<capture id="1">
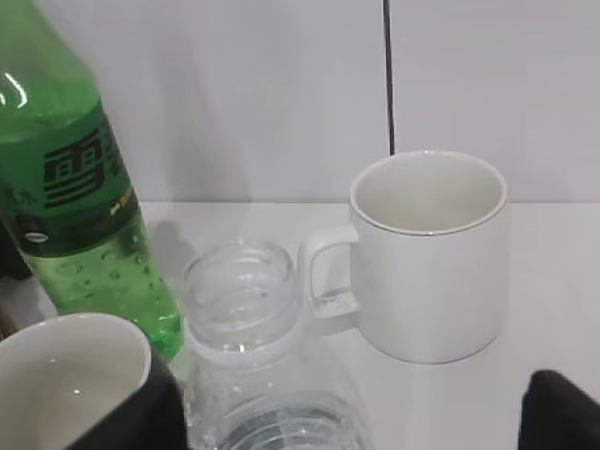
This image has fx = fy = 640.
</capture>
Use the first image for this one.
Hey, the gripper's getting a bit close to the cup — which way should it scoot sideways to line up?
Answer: Right.
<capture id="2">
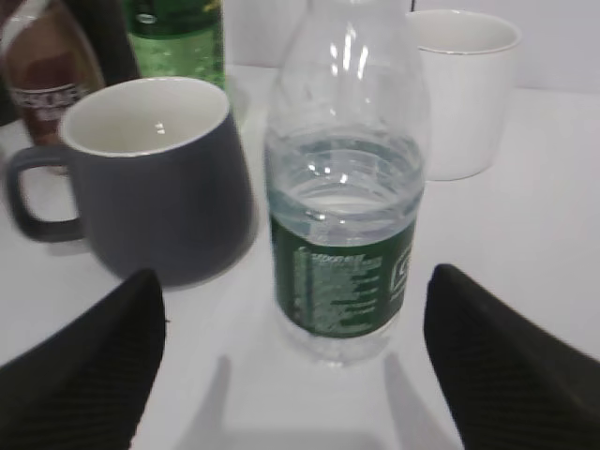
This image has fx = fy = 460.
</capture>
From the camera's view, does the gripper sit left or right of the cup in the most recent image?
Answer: Right.
